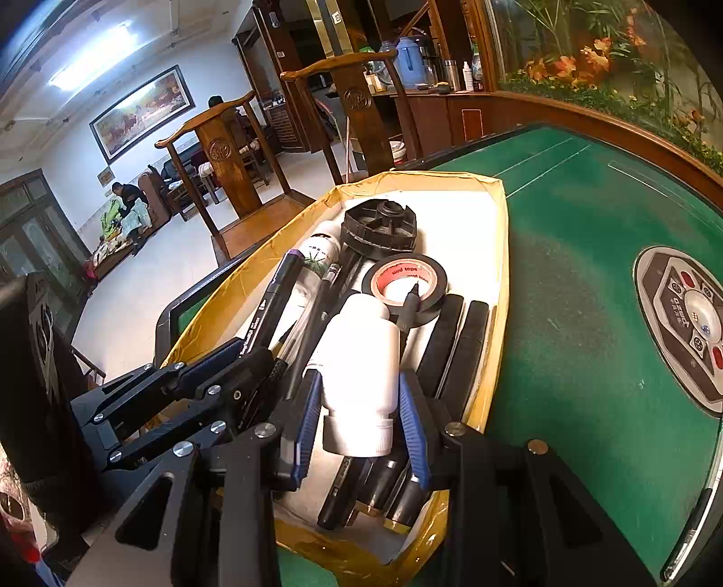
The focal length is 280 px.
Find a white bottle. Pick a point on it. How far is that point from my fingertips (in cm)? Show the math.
Where the fingertips would meet: at (362, 380), depth ~ 12.9 cm
White bottle: at (360, 343), depth ~ 11.6 cm
Ahead = object depth - fingertip depth = 11.6 - 12.9 = -1.3 cm
Right of the fingertips ~ -0.1 cm
Down from the fingertips ~ -2.0 cm
Distance = sqrt(ahead**2 + right**2 + down**2) = sqrt((-1.3)**2 + (-0.1)**2 + (-2.0)**2) = 2.4 cm
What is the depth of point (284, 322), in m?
0.21
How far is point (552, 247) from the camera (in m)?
0.20
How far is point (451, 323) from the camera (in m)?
0.17
